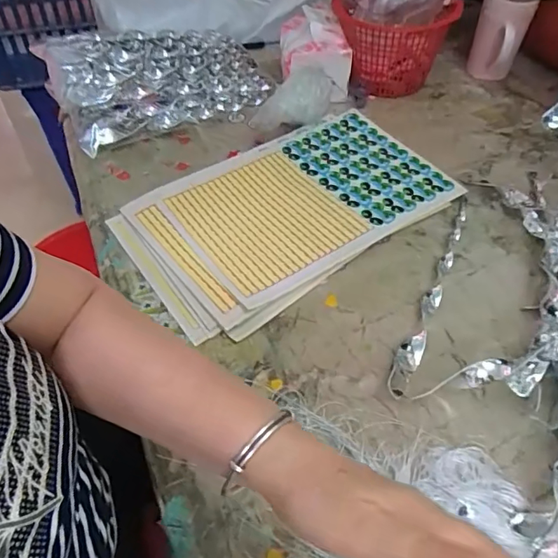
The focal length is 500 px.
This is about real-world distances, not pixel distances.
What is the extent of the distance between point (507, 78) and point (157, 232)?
646 mm

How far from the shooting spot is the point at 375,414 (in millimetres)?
447

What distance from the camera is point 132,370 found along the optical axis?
0.301m

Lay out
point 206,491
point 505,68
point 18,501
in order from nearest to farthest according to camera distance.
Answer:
point 18,501
point 206,491
point 505,68

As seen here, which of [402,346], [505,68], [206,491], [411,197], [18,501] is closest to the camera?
[18,501]

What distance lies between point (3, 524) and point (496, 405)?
391 millimetres

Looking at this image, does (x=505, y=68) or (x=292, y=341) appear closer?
(x=292, y=341)

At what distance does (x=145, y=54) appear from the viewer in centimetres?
73.4

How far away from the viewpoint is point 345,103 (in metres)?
0.770

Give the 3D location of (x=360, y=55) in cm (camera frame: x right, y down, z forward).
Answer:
(12.2, -33.3, 74.5)

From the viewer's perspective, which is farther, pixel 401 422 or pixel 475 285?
pixel 475 285

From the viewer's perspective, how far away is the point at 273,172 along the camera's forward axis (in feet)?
2.133

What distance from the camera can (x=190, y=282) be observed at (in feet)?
1.751

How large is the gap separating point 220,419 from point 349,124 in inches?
21.21

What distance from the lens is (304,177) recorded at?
642 millimetres

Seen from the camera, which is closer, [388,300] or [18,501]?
[18,501]

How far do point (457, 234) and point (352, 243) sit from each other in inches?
5.07

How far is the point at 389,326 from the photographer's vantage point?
0.505 meters

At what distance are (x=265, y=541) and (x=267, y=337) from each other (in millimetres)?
185

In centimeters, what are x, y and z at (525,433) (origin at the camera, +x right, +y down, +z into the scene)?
(21.6, 13.5, 43.7)

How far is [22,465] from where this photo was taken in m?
0.255

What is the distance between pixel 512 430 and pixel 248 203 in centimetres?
37.5

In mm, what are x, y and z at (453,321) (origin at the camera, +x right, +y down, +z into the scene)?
(176, 43, 503)
